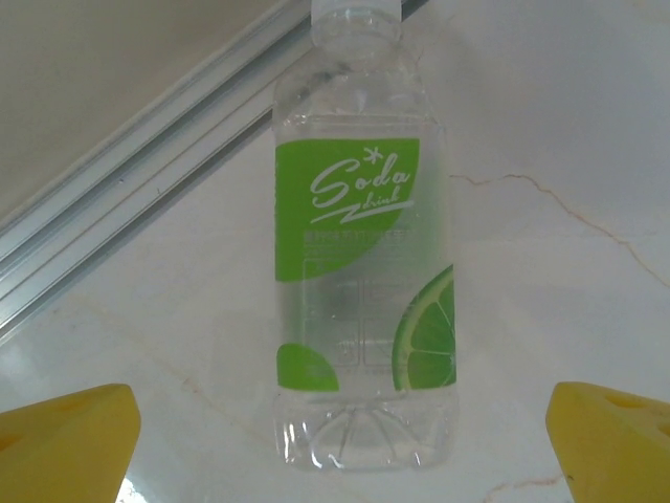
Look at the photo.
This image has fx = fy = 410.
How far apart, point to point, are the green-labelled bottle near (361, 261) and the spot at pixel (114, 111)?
14.6 cm
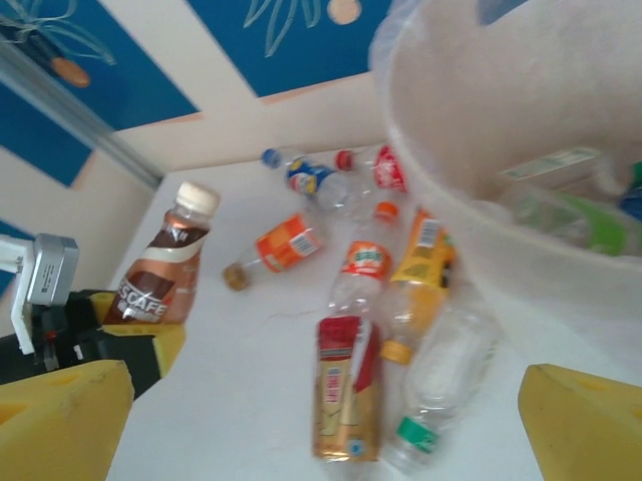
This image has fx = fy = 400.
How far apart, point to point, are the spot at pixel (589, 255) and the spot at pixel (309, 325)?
41.2 cm
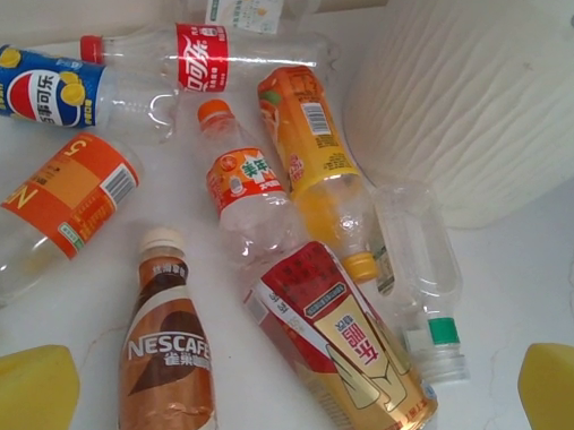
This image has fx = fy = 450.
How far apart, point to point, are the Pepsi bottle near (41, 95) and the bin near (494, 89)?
33.1 cm
